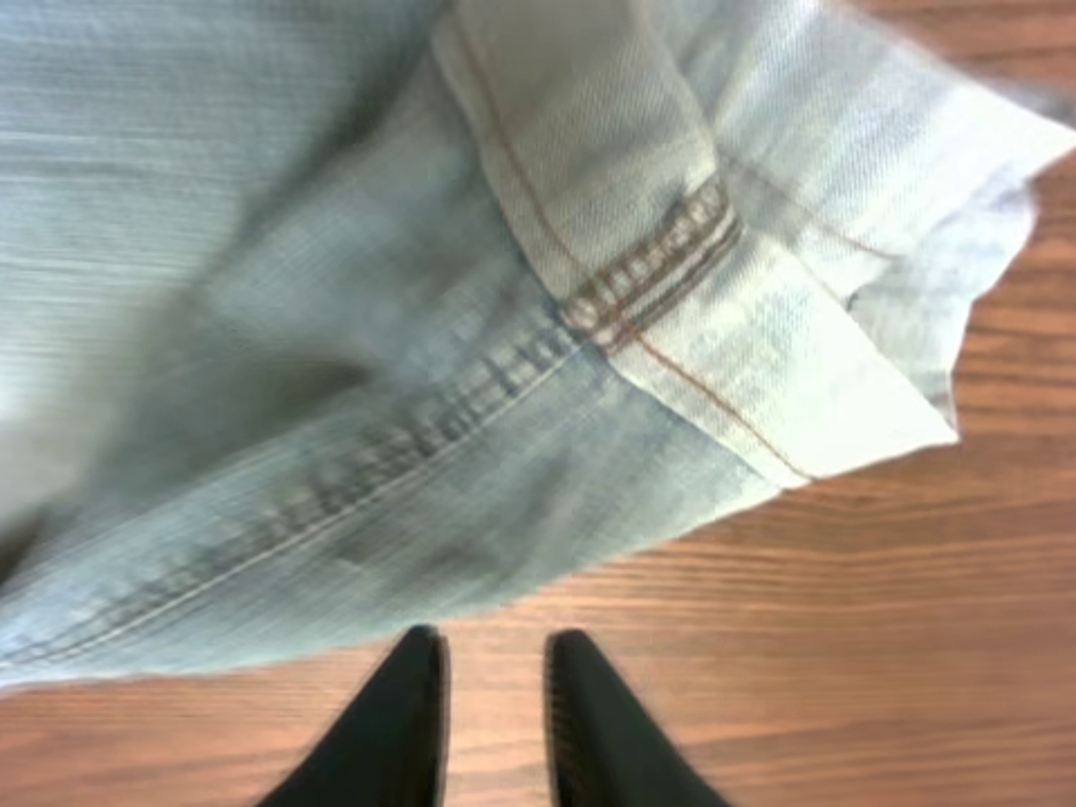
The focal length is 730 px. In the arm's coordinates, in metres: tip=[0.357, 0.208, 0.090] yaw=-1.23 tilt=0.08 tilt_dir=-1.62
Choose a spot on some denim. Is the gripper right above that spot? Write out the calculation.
Denim: pixel (348, 301)
Going straight down, the gripper lands at: (471, 424)
Error right in the image ≈ -0.026 m
Error up in the image ≈ 0.021 m
Image right, in the arm's axes = (cos(yaw), sin(yaw)) = (cos(-1.23), sin(-1.23)) = (0.334, -0.942)
Image up, in the arm's axes = (-sin(yaw), cos(yaw)) = (0.942, 0.334)
Move = error right * image right + error up * image up = -0.026 * (0.334, -0.942) + 0.021 * (0.942, 0.334) = (0.011, 0.032) m
Goal = tip + move = (0.357, 0.208) + (0.011, 0.032) = (0.368, 0.240) m
Distance to move = sqrt(0.011^2 + 0.032^2) = 0.034 m
Lined up (within 0.02 m)? 0.034 >= 0.02, so no
